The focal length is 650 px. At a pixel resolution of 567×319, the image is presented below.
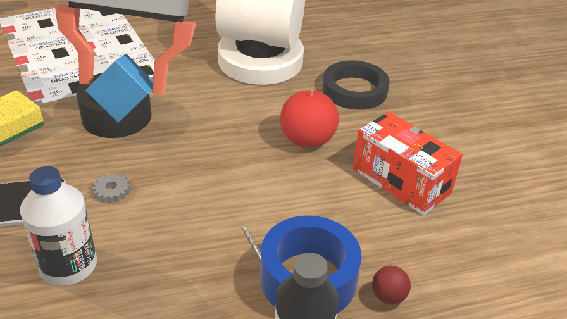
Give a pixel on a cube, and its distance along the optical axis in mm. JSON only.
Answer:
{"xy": [121, 87], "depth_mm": 569}

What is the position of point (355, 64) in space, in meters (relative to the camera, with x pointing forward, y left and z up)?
(1.066, -0.118, 0.157)

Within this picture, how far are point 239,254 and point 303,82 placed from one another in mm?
383

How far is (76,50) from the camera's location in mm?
1109

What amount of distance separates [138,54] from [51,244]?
1.636ft

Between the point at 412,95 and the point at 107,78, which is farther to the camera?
the point at 412,95

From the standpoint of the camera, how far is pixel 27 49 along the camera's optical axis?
110.5cm

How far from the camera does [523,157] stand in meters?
0.94

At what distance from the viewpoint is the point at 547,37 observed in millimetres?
1208

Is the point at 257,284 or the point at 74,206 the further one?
the point at 257,284

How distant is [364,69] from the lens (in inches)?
41.91

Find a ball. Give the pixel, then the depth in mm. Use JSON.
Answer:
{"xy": [391, 285], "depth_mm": 703}

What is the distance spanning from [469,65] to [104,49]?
631 millimetres

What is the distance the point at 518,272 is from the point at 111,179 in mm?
525

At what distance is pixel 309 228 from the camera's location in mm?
753

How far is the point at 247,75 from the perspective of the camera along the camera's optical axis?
103.7 cm

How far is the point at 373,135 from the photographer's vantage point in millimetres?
848

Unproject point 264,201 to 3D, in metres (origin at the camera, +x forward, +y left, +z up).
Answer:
(0.847, 0.025, -0.055)

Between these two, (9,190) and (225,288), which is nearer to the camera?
(225,288)
